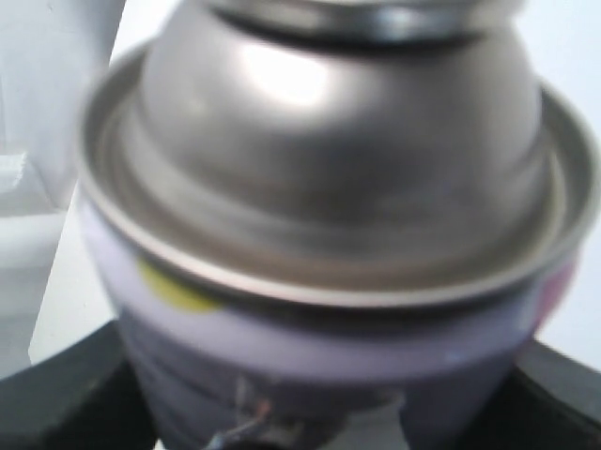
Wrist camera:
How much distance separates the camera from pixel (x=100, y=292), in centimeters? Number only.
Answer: 51.5
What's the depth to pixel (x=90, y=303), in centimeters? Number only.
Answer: 53.4
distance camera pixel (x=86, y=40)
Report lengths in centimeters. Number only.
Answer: 56.7
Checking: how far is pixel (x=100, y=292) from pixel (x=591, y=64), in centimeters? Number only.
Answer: 49.4
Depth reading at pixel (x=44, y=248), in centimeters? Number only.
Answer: 66.8
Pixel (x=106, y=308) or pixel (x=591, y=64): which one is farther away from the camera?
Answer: pixel (x=106, y=308)
